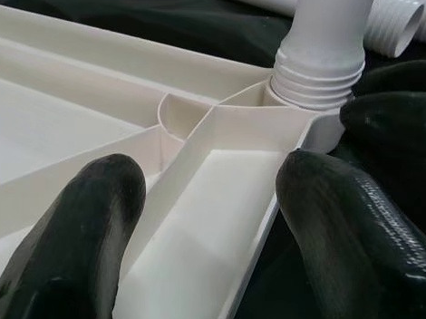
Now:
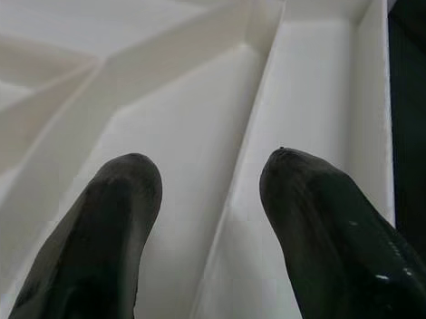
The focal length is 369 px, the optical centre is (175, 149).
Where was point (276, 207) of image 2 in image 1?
on the gripper
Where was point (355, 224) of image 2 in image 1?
on the gripper
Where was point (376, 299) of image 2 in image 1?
on the gripper
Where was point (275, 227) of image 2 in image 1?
on the gripper
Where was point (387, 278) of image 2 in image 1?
on the gripper
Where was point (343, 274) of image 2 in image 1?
on the gripper
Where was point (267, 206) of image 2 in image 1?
on the gripper
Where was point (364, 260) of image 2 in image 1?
on the gripper
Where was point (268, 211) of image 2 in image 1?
on the gripper
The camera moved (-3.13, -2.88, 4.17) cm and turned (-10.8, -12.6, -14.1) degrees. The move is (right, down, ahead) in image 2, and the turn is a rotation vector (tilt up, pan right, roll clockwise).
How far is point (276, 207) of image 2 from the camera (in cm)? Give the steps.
Match in image 1: it moves with the camera, so can't triangulate
Depth ≈ 8.7 cm
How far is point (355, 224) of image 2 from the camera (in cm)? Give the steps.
Match in image 1: it moves with the camera, so can't triangulate
Depth ≈ 6.2 cm
